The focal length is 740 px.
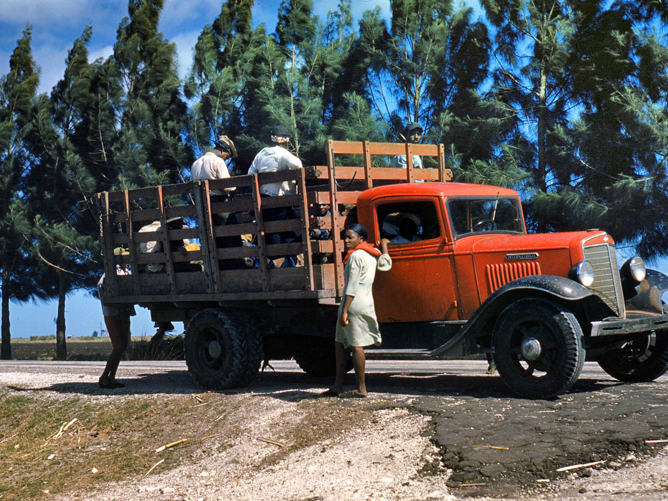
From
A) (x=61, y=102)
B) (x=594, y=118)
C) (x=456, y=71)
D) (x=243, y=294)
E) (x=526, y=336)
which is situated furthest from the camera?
(x=61, y=102)

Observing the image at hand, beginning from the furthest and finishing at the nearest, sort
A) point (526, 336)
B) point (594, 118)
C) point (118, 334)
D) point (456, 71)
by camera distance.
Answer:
point (456, 71)
point (594, 118)
point (118, 334)
point (526, 336)

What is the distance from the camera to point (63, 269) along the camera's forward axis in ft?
83.8

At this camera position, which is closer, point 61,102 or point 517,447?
point 517,447

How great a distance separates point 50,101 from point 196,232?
22.7 meters

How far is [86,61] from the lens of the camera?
29.0m

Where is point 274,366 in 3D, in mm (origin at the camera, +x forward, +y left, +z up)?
(13800, 1099, -2147)

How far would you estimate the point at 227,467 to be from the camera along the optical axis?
6.07 metres

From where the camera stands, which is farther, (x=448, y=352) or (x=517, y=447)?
(x=448, y=352)

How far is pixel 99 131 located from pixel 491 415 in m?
22.9

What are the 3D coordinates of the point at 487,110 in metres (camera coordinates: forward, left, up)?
(18.95, -3.90, 3.55)

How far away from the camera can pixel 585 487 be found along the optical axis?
473 centimetres

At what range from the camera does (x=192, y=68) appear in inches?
998

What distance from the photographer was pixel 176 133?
994 inches

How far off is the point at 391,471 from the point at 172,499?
1.67 meters

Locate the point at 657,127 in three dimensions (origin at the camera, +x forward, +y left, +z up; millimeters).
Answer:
(15410, -6696, 2553)

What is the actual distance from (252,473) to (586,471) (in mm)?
2489

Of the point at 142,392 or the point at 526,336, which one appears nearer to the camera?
the point at 526,336

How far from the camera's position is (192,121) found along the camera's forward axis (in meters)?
24.5

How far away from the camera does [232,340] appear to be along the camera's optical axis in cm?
887

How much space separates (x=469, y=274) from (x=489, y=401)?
4.88 feet

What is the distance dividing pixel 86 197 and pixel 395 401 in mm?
21453

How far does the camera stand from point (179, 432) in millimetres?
7314
